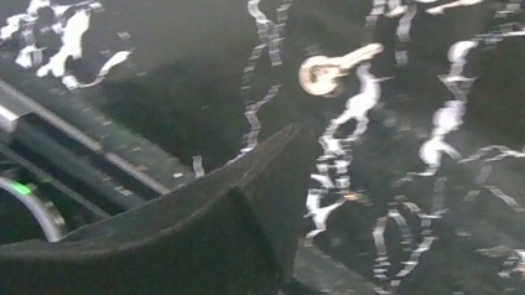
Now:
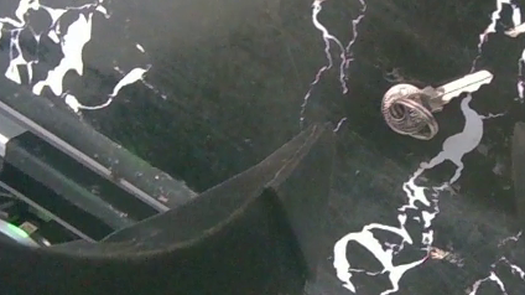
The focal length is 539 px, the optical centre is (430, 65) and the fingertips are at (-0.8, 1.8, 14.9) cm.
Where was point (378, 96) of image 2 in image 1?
[299, 66]
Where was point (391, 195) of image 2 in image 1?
[312, 147]
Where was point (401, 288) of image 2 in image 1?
[326, 228]
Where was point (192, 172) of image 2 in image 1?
[163, 136]
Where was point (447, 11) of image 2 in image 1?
out of view
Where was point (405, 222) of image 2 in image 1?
[324, 170]
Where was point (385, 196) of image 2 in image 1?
[308, 148]
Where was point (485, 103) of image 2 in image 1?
[380, 69]
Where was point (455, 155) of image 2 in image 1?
[359, 112]
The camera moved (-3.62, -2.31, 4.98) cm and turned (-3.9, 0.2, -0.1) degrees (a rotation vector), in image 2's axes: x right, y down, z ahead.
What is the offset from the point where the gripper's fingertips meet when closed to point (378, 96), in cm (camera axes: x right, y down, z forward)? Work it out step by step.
In image 1: (299, 66)
Lens distortion: small
Corrected for the turn = (299, 66) rotated by (3.9, -0.2, 0.1) degrees = (297, 29)
Shift in x = 297 − 378 = -81 px
Pixels from centre = 297 − 430 = -133 px
Depth = (focal length × move right − pixels from centre × move ahead) ÷ shift = (539 × (-3.62) − (-133) × 4.98) ÷ (-81) = (-1951.18 − (-662.34)) ÷ (-81) = -1288.84 ÷ (-81) = 15.9 cm
Right of the camera = (x − centre x) × depth ÷ focal length = (378 − 430) × 15.9 ÷ 539 = -1.5 cm
Down from the camera = (y − centre y) × depth ÷ focal length = (96 − 65) × 15.9 ÷ 539 = 0.9 cm
From the fingertips = (right, down, depth) − fingertips = (-1.5, 0.9, 15.9) − (-0.8, 1.8, 14.9) = (-0.7, -0.9, 1.0) cm
Between the fingers? maybe
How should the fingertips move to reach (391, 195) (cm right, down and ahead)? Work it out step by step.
In image 1: (312, 147)
Lens distortion: small
Corrected for the turn = (312, 147) rotated by (3.9, -0.2, 0.1) degrees = (311, 110)
Shift in y = 110 − 195 = -85 px
Pixels from centre = 110 − 65 = 45 px
Depth = (focal length × move down − pixels from centre × move ahead) ÷ shift = (539 × (-2.31) − 45 × 4.98) ÷ (-85) = (-1245.09 − 224.1) ÷ (-85) = -1469.19 ÷ (-85) = 17.3 cm
Right of the camera = (x − centre x) × depth ÷ focal length = (391 − 430) × 17.3 ÷ 539 = -1.3 cm
Down from the camera = (y − centre y) × depth ÷ focal length = (195 − 65) × 17.3 ÷ 539 = 4.2 cm
From the fingertips = (right, down, depth) − fingertips = (-1.3, 4.2, 17.3) − (-0.8, 1.8, 14.9) = (-0.5, 2.4, 2.4) cm
Between the fingers? no
